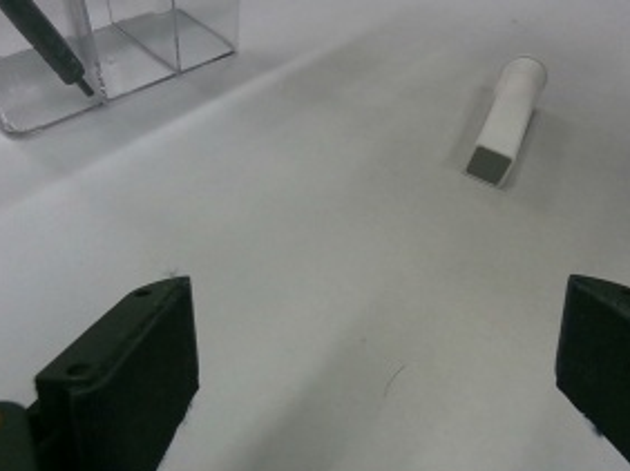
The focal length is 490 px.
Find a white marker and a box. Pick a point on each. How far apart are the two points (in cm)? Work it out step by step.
White marker: pixel (506, 121), depth ~ 23.6 cm
Box: pixel (146, 50), depth ~ 22.1 cm
Gap in the image plane ~ 17.2 cm
Depth gap = 23.6 - 22.1 = 1.5 cm
Distance = sqrt(gap in the image plane**2 + depth gap**2) = sqrt(17.2**2 + 1.5**2) = 17.3 cm
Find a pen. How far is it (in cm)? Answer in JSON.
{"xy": [45, 34], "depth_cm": 18.2}
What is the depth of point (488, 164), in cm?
22.7
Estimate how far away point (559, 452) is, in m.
0.16
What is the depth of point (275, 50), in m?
0.28
